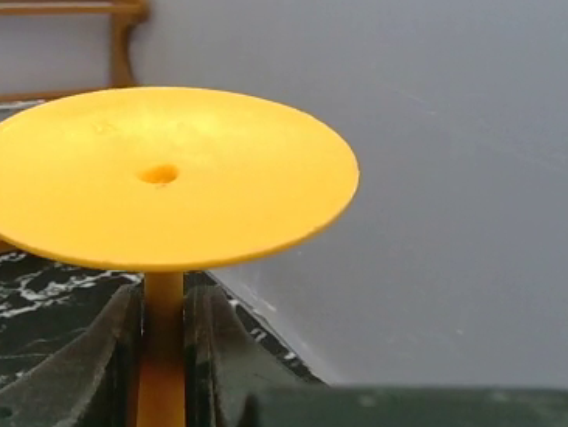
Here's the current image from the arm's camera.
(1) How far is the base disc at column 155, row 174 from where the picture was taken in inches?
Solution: 4.6
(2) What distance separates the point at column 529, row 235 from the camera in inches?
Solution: 17.6
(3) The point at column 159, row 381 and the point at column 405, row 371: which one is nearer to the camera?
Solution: point at column 159, row 381
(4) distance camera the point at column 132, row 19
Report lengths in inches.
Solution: 31.6
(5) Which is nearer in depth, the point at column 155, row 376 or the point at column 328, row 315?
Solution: point at column 155, row 376
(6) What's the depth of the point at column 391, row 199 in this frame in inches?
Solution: 21.2
